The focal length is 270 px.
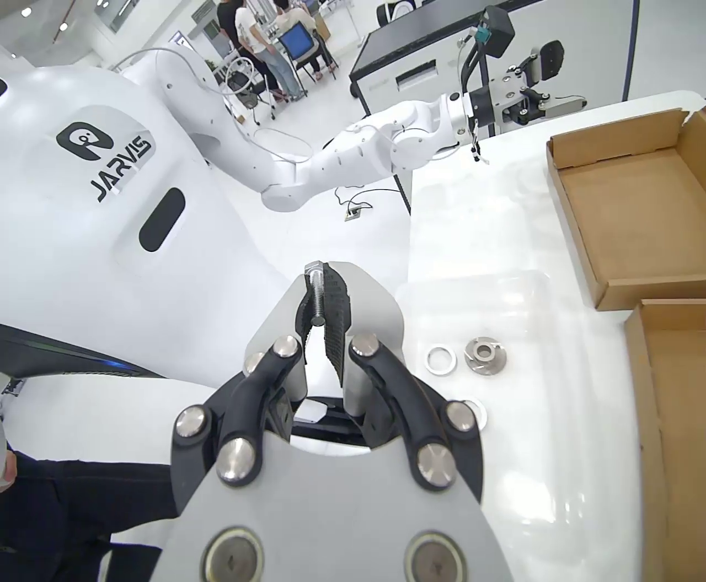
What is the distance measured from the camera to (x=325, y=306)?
126 mm

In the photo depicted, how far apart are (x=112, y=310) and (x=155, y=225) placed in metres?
0.08

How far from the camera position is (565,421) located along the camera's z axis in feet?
1.00

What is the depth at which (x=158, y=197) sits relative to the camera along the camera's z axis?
23.0 cm

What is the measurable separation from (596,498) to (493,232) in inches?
16.08

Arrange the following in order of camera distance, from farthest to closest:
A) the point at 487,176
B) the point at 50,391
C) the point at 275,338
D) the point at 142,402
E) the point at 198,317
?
the point at 50,391
the point at 142,402
the point at 487,176
the point at 198,317
the point at 275,338

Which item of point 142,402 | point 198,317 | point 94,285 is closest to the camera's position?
point 94,285

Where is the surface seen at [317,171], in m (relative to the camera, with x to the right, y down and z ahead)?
(-0.050, -0.228, 0.555)

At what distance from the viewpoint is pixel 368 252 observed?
158.1 cm

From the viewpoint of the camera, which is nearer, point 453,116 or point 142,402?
point 453,116

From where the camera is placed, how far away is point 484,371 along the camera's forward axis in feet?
1.24

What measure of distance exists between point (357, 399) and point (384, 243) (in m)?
1.50

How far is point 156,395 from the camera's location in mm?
1804

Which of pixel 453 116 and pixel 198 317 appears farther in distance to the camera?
pixel 453 116

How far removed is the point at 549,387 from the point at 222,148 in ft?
1.98

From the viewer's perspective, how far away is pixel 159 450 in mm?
1545

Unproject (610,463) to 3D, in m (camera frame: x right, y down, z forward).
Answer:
(0.303, 0.206, 0.262)

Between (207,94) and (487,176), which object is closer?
(207,94)

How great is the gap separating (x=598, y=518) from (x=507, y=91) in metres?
0.56

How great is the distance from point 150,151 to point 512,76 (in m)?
0.49

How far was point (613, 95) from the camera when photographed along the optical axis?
0.67m

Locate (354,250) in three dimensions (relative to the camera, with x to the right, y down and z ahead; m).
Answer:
(0.075, -0.183, 1.652)

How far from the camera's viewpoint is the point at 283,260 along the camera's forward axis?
200.5cm
